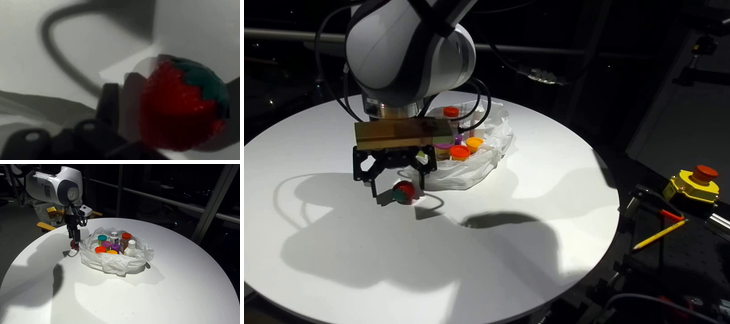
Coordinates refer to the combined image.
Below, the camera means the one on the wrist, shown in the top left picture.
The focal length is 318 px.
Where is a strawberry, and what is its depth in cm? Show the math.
Pixel: (182, 105)
Endpoints: (183, 151), (186, 59)
Apparent size = sqrt((186 - 183)**2 + (151 - 59)**2) = 92 px
Actual size ~ 4.6 cm
Depth = focal length * actual size / apparent size = 318 * 4.6 / 92 = 15.9 cm
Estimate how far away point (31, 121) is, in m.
0.164
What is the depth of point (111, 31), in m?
0.177
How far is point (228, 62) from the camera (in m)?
0.184
